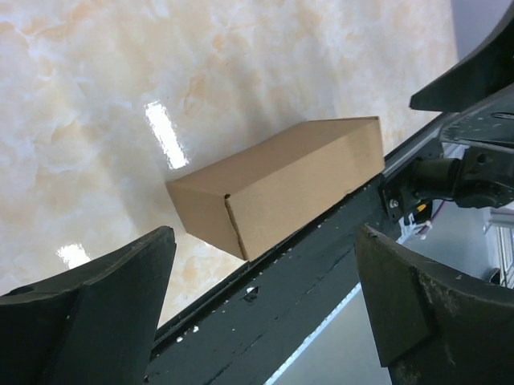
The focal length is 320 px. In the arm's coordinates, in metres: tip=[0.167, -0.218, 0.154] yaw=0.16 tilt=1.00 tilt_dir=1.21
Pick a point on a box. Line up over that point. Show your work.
Box: pixel (245, 202)
Where the gripper would land: (158, 207)
Gap right in the image ~ 0.027 m
Gap up in the image ~ 0.009 m
Image right, in the arm's axes = (cos(yaw), sin(yaw)) = (cos(0.16), sin(0.16)) = (0.987, 0.159)
Image up, in the arm's axes = (-sin(yaw), cos(yaw)) = (-0.159, 0.987)
Move = gap right * image right + gap up * image up = 0.027 * (0.987, 0.159) + 0.009 * (-0.159, 0.987) = (0.025, 0.013) m
Target = tip + move = (0.167, -0.218) + (0.025, 0.013) = (0.192, -0.205) m
Distance to move = sqrt(0.025**2 + 0.013**2) = 0.028 m
Lined up already (within 0.02 m)? 0.028 >= 0.02, so no
